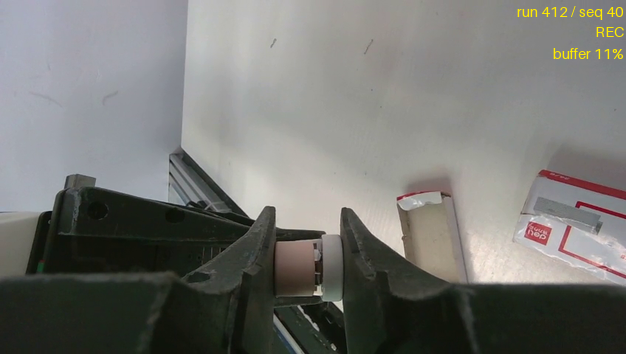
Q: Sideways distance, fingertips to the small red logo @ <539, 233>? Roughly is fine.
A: 113 millimetres to the right
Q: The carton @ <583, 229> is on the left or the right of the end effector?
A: right
